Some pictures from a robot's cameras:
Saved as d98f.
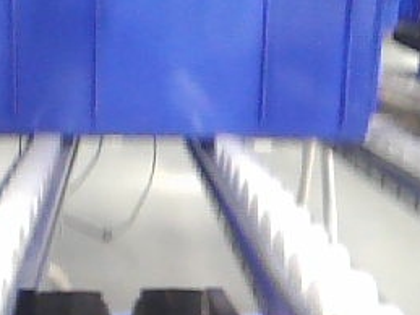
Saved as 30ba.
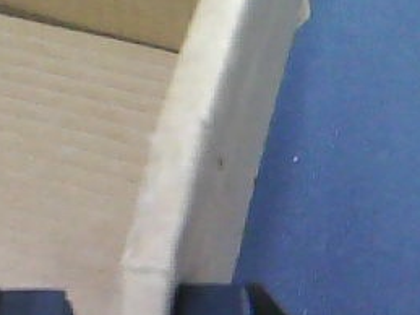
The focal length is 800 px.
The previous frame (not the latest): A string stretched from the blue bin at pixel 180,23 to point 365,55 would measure 150 millimetres.
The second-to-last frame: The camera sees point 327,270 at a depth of 349 millimetres.
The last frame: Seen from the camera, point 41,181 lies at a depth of 303 millimetres.
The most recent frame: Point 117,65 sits 333 millimetres from the camera.
